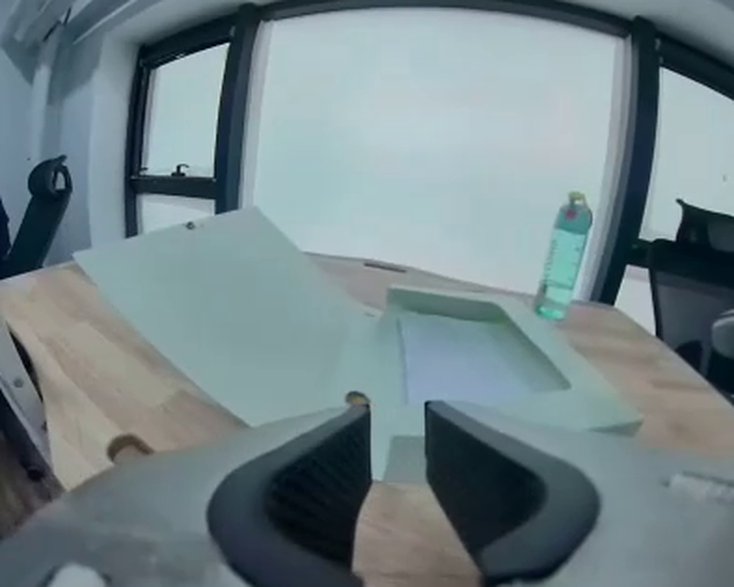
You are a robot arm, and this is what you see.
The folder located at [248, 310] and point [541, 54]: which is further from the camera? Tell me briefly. Looking at the folder located at [248, 310] and point [541, 54], the one further back is point [541, 54].
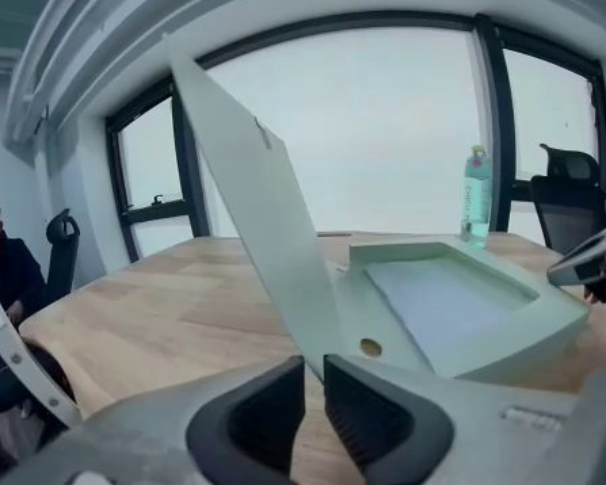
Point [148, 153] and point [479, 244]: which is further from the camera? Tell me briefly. Looking at point [148, 153] and point [479, 244], the one further back is point [148, 153].
